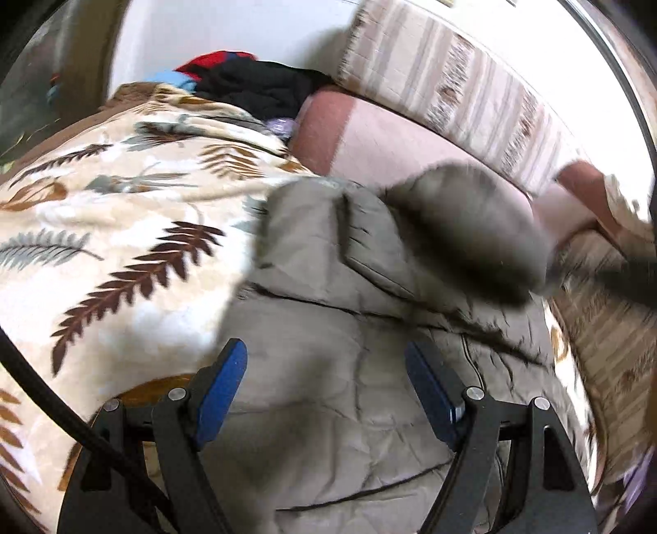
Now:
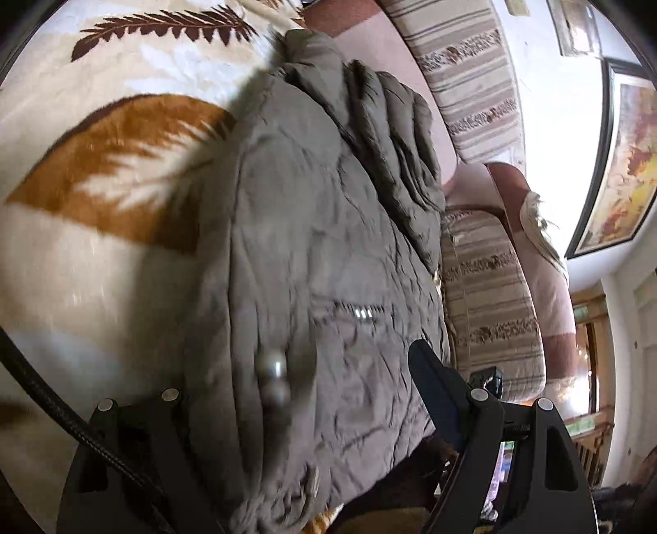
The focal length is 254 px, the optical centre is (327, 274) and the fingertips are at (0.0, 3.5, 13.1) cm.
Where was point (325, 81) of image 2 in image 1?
[294, 275]
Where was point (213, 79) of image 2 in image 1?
[178, 338]
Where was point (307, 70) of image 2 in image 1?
[269, 274]
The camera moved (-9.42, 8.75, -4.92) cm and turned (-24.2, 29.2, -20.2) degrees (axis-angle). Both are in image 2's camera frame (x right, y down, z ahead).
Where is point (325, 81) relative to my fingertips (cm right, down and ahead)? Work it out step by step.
Match in image 1: (294, 275)
Lens distortion: large, but it mostly cancels out here
Corrected for the turn = (294, 275) rotated by (24.2, -29.2, 20.2) degrees = (151, 100)
Shift in x = 151 − 325 = -174 px
Pixels from centre = 151 − 327 = -176 px
Depth = (focal length × move right − pixels from centre × move ahead) ÷ shift = (254 × (-9.42) − (-176) × (-4.92)) ÷ (-174) = (-2392.68 − 865.92) ÷ (-174) = -3258.6 ÷ (-174) = 18.7 cm
Right of the camera ≈ -0.1 cm
Down from the camera ≈ -18.1 cm
Offset = (right, down, depth) − fingertips = (-0.1, -18.1, 18.7) − (0.0, 3.5, 13.1) = (-0.1, -21.6, 5.6) cm
If I closed now, would that point be between the fingertips? no
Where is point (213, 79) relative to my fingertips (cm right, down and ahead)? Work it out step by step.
Match in image 1: (178, 338)
Lens distortion: large, but it mostly cancels out here
Corrected for the turn = (178, 338) rotated by (24.2, -29.2, 20.2) degrees = (-122, 99)
Shift in x = -122 − 213 = -335 px
Pixels from centre = -122 − 327 = -449 px
Depth = (focal length × move right − pixels from centre × move ahead) ÷ shift = (254 × (-9.42) − (-449) × (-4.92)) ÷ (-335) = (-2392.68 − 2209.08) ÷ (-335) = -4601.76 ÷ (-335) = 13.7 cm
Right of the camera ≈ -8.8 cm
Down from the camera ≈ -15.1 cm
Offset = (right, down, depth) − fingertips = (-8.8, -15.1, 13.7) − (0.0, 3.5, 13.1) = (-8.8, -18.6, 0.6) cm
If I closed now, would that point be between the fingertips? no
